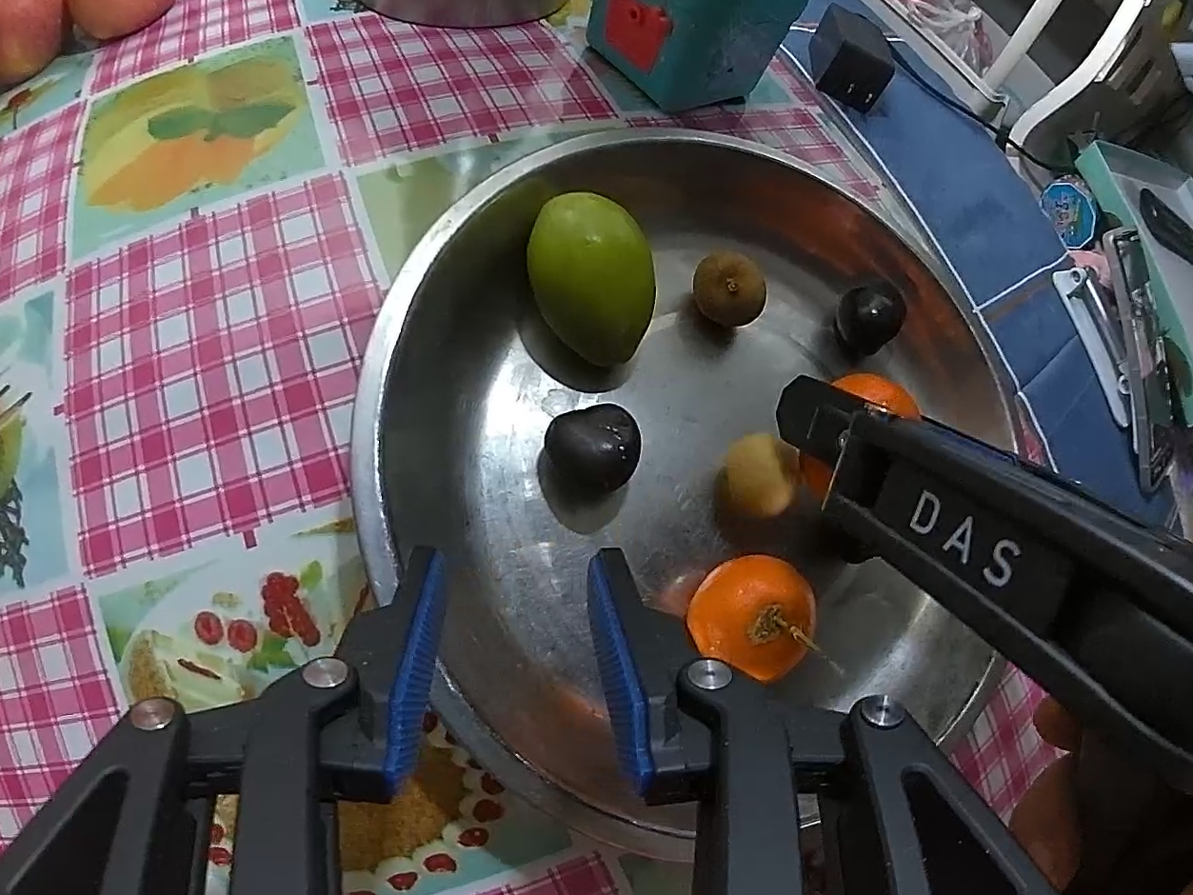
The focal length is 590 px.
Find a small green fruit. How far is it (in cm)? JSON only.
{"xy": [586, 251], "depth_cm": 16.2}
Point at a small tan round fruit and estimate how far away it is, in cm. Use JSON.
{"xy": [729, 290], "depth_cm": 18.1}
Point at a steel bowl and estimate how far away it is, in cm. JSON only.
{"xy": [465, 371], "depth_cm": 17.1}
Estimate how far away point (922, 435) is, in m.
0.07
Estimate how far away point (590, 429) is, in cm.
15.9
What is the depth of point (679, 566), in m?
0.17
